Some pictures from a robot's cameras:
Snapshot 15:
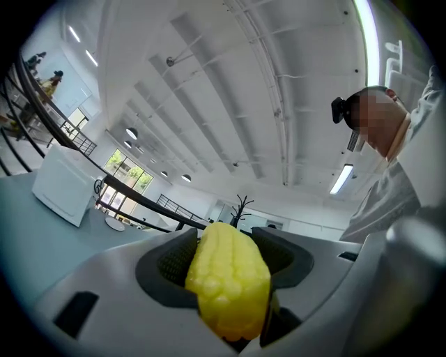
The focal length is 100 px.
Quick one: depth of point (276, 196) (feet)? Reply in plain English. In camera coordinates, point (276, 196) has a depth of 12.9 ft.
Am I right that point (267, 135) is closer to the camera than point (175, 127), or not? yes
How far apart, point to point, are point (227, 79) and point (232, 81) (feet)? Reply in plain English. The 3D distance between point (227, 79) and point (232, 81) comes to 0.4 ft.
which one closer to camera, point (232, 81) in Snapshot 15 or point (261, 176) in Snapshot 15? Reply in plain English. Checking point (232, 81) in Snapshot 15 against point (261, 176) in Snapshot 15, the one with less depth is point (232, 81) in Snapshot 15.
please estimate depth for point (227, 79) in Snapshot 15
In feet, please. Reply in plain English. Relative to the camera, point (227, 79) in Snapshot 15 sits at a depth of 6.0 ft.
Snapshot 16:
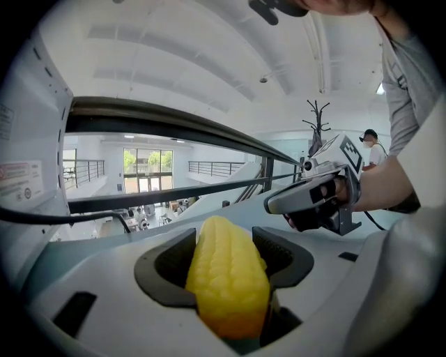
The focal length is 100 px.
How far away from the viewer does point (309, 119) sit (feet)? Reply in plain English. The depth of point (309, 119) is 8.6 ft.
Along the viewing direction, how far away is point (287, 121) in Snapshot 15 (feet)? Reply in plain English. Judging by eye, point (287, 121) in Snapshot 15 is 5.9 ft from the camera.
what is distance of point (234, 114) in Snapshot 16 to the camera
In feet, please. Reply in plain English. From where the picture was taken, point (234, 114) in Snapshot 16 is about 15.0 ft away.
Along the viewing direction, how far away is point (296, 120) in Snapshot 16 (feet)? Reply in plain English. Relative to the camera, point (296, 120) in Snapshot 16 sits at a depth of 9.6 ft.
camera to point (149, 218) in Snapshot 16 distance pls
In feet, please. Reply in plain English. From where the picture was taken, point (149, 218) in Snapshot 16 is about 18.0 ft away.
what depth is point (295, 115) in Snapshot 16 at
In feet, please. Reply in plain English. The estimated depth of point (295, 115) in Snapshot 16 from the camera is 9.5 ft.
